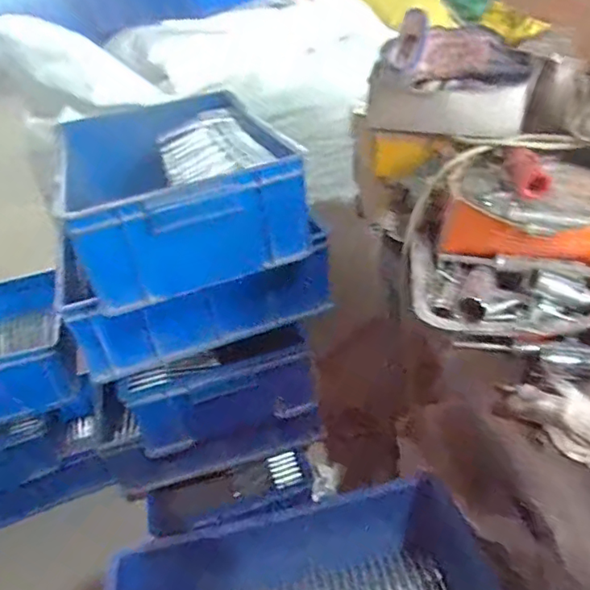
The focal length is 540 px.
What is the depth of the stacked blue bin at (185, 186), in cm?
78.4
